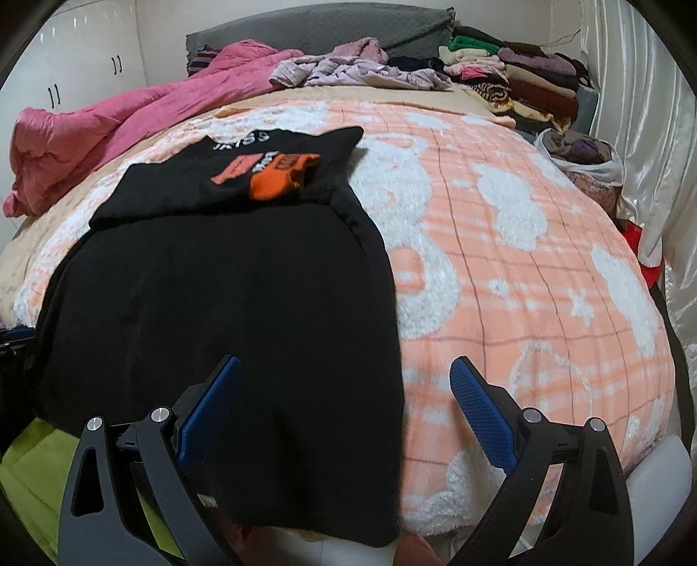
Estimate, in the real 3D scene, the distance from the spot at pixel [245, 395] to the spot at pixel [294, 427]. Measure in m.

0.033 m

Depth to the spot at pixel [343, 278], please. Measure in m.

0.175 m

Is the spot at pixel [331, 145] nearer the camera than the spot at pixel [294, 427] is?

No

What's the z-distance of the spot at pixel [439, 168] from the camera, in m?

0.297 m

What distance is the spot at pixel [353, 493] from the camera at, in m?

0.101 m

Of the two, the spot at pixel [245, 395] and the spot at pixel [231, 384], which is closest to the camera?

The spot at pixel [231, 384]

